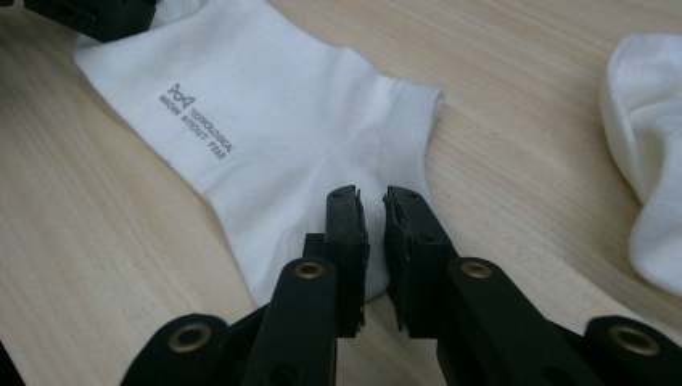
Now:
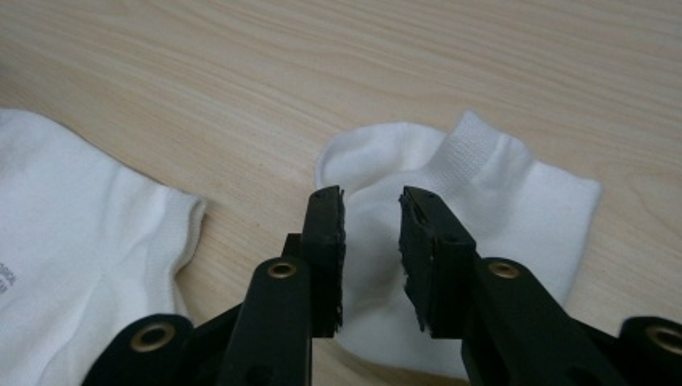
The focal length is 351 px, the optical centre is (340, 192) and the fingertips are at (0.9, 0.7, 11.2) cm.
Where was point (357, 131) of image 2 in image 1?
[649, 37]
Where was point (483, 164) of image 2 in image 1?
out of view
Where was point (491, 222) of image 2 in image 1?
out of view
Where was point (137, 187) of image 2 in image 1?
[363, 71]
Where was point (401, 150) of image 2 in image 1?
out of view
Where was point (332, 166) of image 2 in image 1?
[624, 70]
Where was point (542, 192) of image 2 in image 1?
out of view
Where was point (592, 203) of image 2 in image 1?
out of view
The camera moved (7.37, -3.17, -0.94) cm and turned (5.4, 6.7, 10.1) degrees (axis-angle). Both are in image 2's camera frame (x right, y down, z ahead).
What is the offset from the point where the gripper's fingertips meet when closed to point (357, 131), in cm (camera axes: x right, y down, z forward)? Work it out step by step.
Same point in image 1: (649, 37)
Lens distortion: small
Corrected for the turn = (649, 37) rotated by (-5.4, -6.7, -10.1) degrees = (548, 44)
Disparity in x = 548 - 357 = 191 px
Pixels from centre = 548 - 340 = 208 px
Depth = (focal length · move right - pixels from centre · move ahead) / disparity = (351 · 7.37 - 208 · (-0.94)) / 191 = (2586.87 - (-195.52)) / 191 = 2782.39 / 191 = 14.6 cm
Right of the camera = (x - centre x) · depth / focal length = (357 - 340) · 14.6 / 351 = 0.7 cm
Down from the camera = (y - centre y) · depth / focal length = (131 - 192) · 14.6 / 351 = -2.5 cm
Offset = (right, down, depth) - fingertips = (0.7, -2.5, 14.6) - (0.9, 0.7, 11.2) = (-0.2, -3.2, 3.4) cm
Between the fingers? no
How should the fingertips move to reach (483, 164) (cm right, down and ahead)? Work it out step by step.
Same point in image 1: out of view, so can't triangulate
Estimated depth ≈ 11.9 cm
Right of the camera = (x - centre x) · depth / focal length = (483 - 340) · 11.9 / 351 = 4.8 cm
Down from the camera = (y - centre y) · depth / focal length = (164 - 192) · 11.9 / 351 = -0.9 cm
Offset = (right, down, depth) - fingertips = (4.8, -0.9, 11.9) - (0.9, 0.7, 11.2) = (3.9, -1.6, 0.7) cm
Between the fingers? maybe
